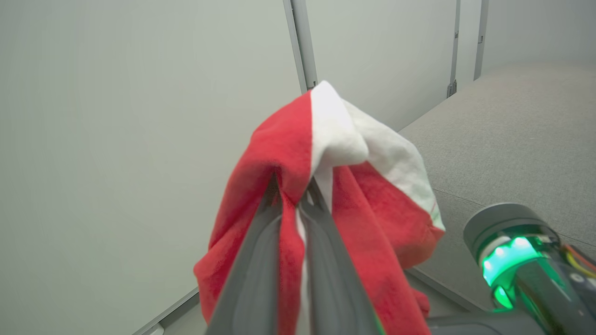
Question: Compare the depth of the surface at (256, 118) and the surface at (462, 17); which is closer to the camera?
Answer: surface at (256, 118)

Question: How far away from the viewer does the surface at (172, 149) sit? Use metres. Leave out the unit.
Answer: 0.533

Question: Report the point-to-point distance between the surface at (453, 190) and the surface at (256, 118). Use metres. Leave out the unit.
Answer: 0.499

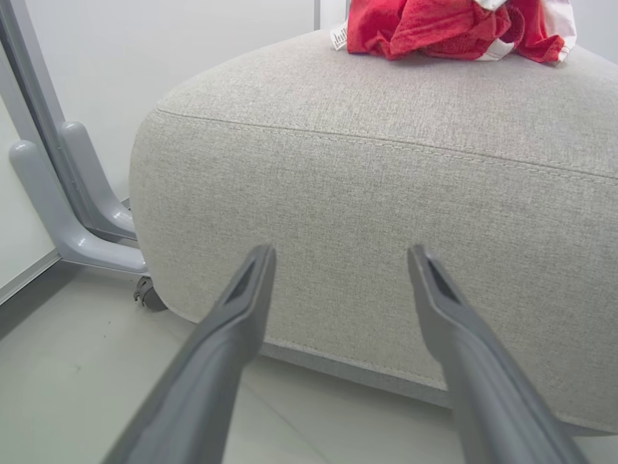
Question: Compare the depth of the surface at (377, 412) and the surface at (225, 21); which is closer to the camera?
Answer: surface at (377, 412)

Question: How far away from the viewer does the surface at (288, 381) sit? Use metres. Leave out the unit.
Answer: 0.458

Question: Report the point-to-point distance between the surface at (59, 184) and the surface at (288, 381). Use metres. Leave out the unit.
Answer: 0.445

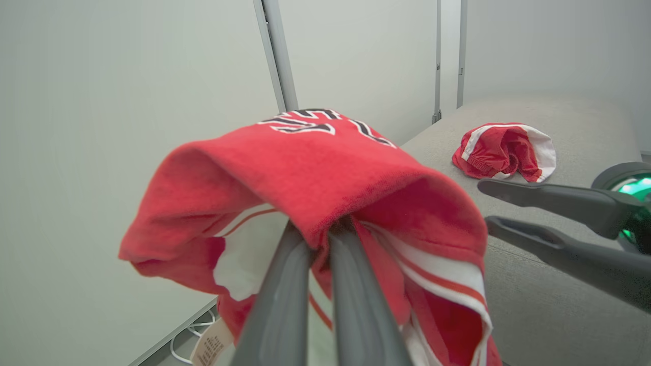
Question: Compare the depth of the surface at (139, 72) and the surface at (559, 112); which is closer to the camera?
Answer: surface at (139, 72)

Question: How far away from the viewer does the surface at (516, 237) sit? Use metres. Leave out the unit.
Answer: 0.113

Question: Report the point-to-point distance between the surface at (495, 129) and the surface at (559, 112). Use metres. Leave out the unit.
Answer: 0.560

